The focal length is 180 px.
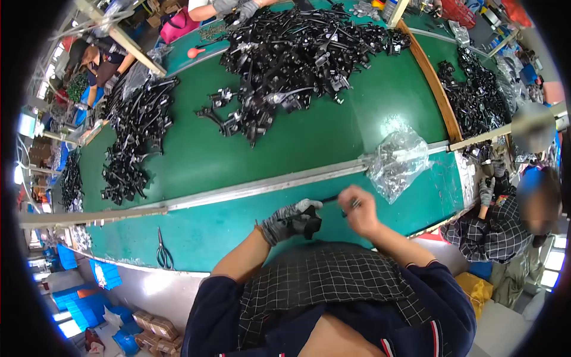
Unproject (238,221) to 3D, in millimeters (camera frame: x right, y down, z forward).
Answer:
(-194, 164, 588)

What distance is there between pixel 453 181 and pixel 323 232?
587 millimetres

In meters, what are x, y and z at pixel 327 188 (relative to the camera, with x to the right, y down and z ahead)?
(0.102, 0.048, 0.571)

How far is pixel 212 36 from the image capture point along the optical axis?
66.9cm

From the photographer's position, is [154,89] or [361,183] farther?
[154,89]

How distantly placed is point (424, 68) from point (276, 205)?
0.852 m

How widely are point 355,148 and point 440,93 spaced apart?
1.552 feet

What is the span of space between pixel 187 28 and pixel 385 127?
1.473 metres

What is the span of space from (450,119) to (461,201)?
345 millimetres

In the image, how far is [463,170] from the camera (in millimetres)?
532

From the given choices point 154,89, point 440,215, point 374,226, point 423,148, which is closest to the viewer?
point 374,226

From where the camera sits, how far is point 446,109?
0.523 meters

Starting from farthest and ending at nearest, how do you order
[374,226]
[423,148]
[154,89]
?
[154,89], [423,148], [374,226]

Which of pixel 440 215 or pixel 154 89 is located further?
pixel 154 89

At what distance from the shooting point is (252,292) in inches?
8.26

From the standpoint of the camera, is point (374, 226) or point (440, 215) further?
point (440, 215)

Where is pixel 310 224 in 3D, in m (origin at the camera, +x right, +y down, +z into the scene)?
(0.029, 0.103, 0.359)

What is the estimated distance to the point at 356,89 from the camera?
1.916 feet

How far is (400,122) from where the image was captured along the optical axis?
57.5cm

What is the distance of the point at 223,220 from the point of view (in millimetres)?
592

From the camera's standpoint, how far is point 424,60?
1.753 ft

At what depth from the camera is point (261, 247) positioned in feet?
1.216

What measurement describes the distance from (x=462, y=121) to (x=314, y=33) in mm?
710
